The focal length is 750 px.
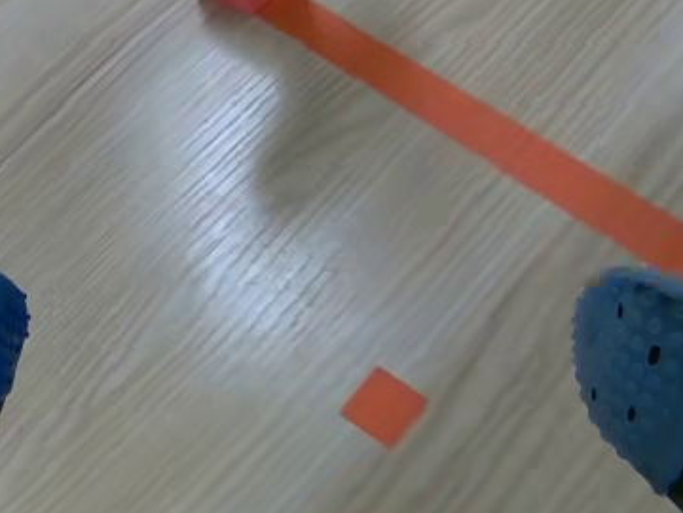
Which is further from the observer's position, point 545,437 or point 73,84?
point 73,84

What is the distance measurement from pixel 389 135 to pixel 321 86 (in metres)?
0.034

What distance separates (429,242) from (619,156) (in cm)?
7.1

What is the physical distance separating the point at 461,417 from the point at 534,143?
0.100 metres

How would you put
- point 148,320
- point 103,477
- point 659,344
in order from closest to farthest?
point 659,344, point 103,477, point 148,320

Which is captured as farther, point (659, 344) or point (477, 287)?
point (477, 287)

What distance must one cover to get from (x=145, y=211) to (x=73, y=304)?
42 mm

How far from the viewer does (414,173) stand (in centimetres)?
26.8

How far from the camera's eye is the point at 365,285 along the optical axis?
251mm

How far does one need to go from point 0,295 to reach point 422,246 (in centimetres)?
17.4

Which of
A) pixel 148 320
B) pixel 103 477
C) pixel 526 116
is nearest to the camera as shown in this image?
pixel 103 477

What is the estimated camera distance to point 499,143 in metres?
0.271

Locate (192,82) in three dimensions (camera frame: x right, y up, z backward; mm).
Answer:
(-58, 68, -288)

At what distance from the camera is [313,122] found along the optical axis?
278 mm

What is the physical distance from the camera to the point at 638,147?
0.269 m

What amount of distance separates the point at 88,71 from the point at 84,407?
0.138 meters

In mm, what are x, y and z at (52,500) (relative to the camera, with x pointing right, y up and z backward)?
(-92, -78, -225)

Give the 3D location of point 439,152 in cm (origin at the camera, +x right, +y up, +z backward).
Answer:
(3.4, 3.6, -27.1)

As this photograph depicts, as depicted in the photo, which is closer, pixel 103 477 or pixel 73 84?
pixel 103 477

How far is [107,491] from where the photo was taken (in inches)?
8.91

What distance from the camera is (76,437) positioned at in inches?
9.18

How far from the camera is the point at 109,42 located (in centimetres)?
29.8

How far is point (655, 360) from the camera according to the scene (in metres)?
0.100
